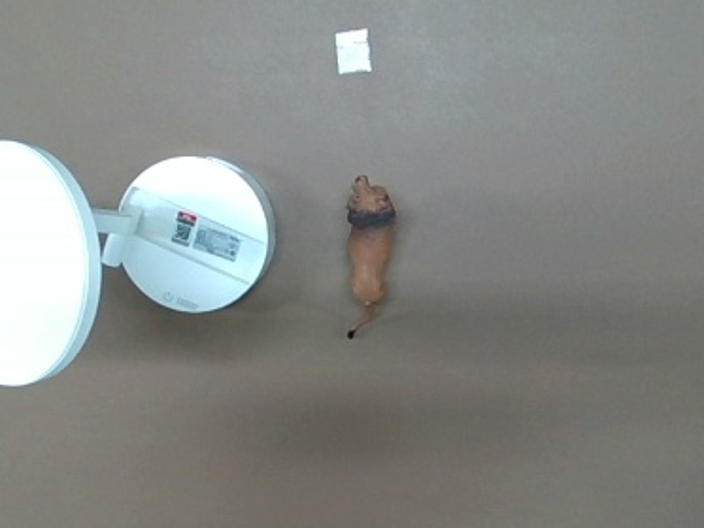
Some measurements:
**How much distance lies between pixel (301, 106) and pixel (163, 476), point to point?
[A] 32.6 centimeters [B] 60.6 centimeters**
A

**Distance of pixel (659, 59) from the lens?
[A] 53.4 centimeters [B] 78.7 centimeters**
A

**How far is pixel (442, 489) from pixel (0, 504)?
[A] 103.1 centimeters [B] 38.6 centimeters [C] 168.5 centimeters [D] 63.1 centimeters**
B

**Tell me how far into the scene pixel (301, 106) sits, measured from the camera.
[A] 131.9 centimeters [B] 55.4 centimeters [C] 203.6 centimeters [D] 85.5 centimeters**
B

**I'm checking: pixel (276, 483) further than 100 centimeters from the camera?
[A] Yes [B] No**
B

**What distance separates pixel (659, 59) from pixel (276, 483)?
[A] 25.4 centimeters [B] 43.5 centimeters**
B

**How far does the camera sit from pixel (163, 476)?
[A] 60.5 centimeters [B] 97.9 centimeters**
A

